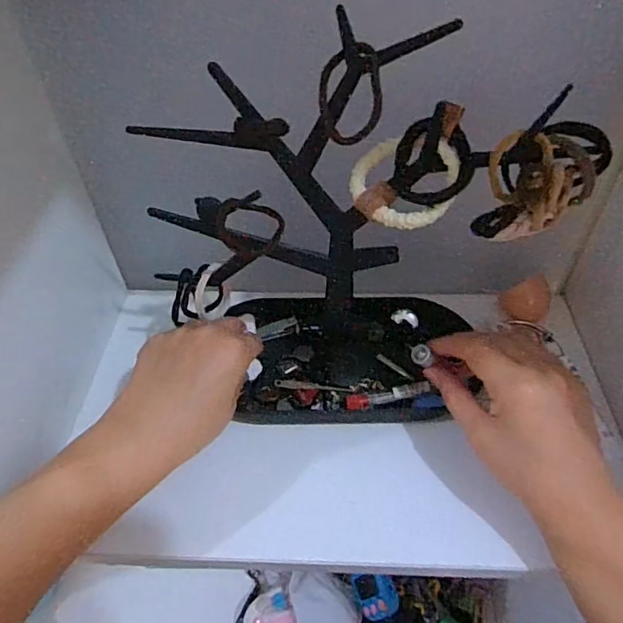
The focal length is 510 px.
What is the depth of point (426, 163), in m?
0.27
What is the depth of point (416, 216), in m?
0.28
